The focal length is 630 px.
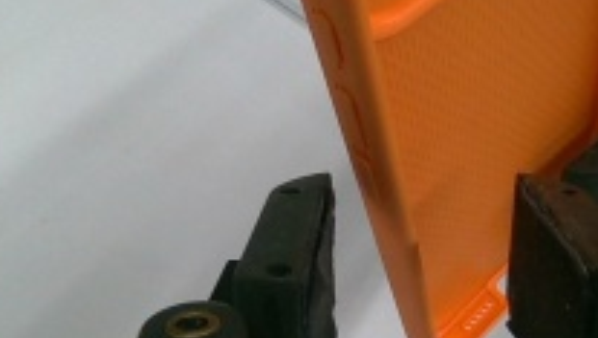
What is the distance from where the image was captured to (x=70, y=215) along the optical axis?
0.23 meters

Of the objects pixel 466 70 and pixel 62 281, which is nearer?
pixel 466 70

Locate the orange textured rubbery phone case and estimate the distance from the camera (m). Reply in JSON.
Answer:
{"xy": [486, 67], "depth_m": 0.106}

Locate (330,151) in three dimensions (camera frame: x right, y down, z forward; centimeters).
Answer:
(1.5, -0.7, 28.4)

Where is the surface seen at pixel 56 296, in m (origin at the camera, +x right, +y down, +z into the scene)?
(-0.079, 0.042, 0.214)

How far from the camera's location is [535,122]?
12.8 centimetres

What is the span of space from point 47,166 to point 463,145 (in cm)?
17.5

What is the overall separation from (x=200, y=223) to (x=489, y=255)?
129 mm

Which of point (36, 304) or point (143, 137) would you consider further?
point (143, 137)

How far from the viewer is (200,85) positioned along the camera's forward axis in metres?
0.28

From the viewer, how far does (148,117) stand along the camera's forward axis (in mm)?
267

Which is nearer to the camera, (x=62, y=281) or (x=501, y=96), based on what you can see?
(x=501, y=96)

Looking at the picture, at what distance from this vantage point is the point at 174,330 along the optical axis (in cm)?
7.3

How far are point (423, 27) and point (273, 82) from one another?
0.686 feet

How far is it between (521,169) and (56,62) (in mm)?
202

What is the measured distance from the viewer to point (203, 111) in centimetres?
27.7

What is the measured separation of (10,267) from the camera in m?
0.22

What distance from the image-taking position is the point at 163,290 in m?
0.23
